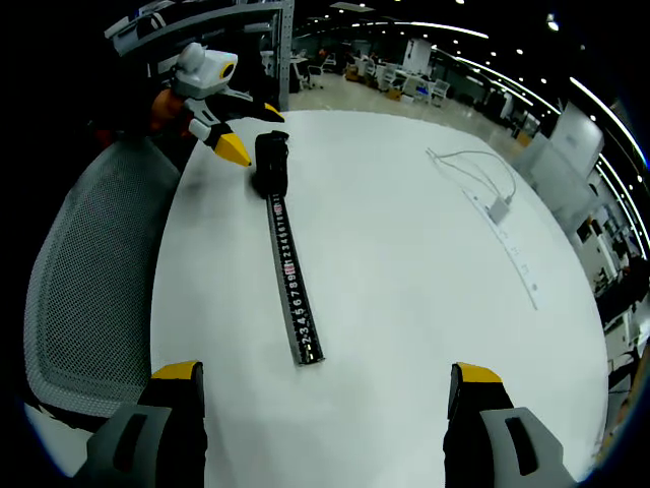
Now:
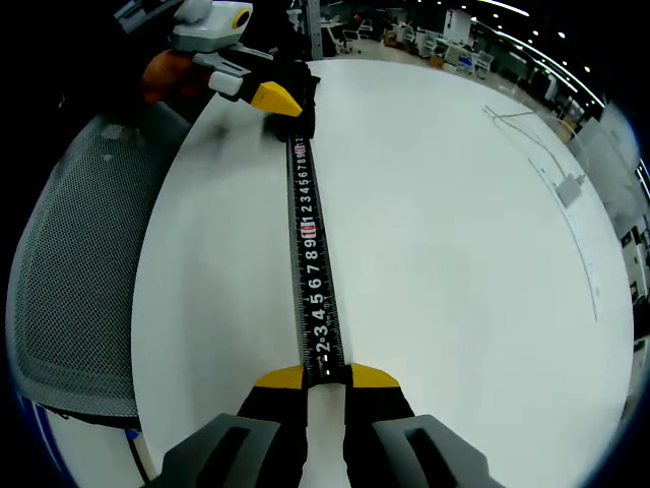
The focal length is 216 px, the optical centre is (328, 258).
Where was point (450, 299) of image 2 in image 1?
[389, 303]
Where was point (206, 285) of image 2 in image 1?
[216, 303]
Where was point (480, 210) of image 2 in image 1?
[412, 241]
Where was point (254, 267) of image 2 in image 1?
[253, 289]
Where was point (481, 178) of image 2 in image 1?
[415, 216]
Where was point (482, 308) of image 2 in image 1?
[415, 308]
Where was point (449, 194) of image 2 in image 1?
[388, 232]
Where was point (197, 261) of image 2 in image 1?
[206, 286]
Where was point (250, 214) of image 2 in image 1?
[245, 251]
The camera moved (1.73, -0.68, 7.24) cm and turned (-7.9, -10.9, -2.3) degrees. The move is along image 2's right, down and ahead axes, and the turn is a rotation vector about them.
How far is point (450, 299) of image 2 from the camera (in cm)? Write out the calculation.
In image 1: (389, 303)
Lens distortion: too large to triangulate
Depth by eye ≈ 13.1 cm
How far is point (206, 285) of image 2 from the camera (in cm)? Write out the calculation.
In image 1: (216, 303)
Lens distortion: too large to triangulate
Depth by eye ≈ 14.5 cm
